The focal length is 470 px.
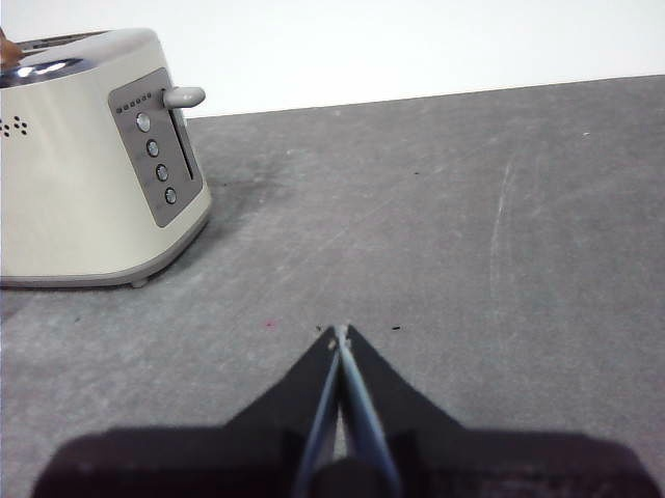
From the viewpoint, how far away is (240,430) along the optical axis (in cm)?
5.8

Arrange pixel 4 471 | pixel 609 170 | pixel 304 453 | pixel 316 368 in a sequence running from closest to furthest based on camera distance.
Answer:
pixel 304 453 < pixel 316 368 < pixel 4 471 < pixel 609 170

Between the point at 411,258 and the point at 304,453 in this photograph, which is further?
the point at 411,258

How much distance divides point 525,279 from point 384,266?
0.102 metres

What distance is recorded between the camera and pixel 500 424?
238 mm

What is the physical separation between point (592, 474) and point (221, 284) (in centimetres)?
34.7

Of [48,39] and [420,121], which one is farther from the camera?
[420,121]

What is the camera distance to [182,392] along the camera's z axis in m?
0.287

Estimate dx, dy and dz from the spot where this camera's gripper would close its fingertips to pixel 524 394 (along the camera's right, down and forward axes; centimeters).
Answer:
(9.7, 4.9, 12.8)

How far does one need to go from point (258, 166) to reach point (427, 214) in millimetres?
253

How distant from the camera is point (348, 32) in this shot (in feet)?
2.302

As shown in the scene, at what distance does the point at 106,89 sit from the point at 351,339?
291 millimetres

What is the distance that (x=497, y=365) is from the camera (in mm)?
270

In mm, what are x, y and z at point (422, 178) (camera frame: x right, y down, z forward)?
(85, -71, 488)

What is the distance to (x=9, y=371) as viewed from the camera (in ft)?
1.061

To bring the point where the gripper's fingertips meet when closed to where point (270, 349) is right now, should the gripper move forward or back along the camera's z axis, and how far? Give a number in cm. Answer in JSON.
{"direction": "forward", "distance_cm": 18.4}

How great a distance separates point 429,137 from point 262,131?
25.9 cm

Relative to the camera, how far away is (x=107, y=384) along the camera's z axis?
0.302 metres

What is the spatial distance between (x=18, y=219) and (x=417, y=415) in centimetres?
37.2

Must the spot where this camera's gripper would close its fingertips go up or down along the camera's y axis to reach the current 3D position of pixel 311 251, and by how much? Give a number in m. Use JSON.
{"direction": "up", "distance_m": 0.026}

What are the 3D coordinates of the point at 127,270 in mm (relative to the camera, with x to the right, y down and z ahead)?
(-168, 18, 371)

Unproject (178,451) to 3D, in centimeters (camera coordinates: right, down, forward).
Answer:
(-1.9, 2.4, 5.4)

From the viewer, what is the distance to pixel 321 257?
391 millimetres

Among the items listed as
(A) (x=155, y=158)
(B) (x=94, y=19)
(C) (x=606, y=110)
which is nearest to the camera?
(A) (x=155, y=158)

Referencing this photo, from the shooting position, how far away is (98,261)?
1.197 ft

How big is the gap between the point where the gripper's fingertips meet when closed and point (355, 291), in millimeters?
223

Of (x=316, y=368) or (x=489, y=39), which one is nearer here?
(x=316, y=368)
